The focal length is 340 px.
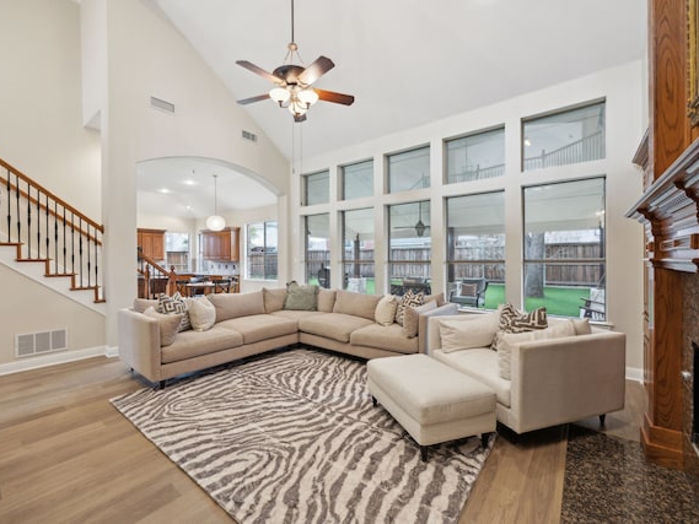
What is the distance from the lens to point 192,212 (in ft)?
35.7

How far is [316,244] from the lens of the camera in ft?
23.7

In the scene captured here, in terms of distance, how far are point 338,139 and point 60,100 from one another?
4.43 m

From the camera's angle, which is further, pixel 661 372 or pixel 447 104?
pixel 447 104

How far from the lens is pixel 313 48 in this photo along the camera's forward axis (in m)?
4.82

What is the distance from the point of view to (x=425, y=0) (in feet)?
12.4

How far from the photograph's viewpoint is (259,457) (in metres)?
2.24

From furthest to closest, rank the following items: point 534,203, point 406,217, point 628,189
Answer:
1. point 406,217
2. point 534,203
3. point 628,189

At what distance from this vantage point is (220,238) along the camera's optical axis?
1045 cm

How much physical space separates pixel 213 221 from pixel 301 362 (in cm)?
570

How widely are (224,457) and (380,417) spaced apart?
122 cm

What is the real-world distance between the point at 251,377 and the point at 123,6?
210 inches

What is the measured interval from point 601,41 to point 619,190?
156cm

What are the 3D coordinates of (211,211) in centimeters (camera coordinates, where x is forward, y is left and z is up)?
(1055, 431, 157)

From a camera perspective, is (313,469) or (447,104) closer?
(313,469)

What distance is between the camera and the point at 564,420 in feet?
7.95

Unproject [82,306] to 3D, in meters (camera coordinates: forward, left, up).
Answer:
(4.44, 3.54, -0.59)

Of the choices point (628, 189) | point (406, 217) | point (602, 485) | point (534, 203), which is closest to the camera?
point (602, 485)

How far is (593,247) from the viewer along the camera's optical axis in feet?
13.5

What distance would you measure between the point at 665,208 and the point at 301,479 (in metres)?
2.59

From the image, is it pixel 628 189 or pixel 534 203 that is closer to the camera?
pixel 628 189

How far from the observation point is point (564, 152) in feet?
14.0

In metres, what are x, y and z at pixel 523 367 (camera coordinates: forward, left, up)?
(2.30, -1.15, -0.70)
